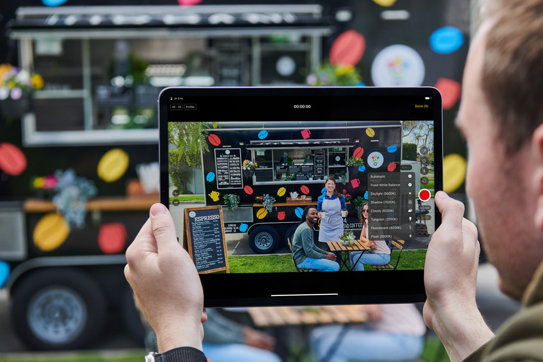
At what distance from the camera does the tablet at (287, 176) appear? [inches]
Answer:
28.9 inches.
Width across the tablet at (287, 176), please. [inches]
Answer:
11.0 inches.
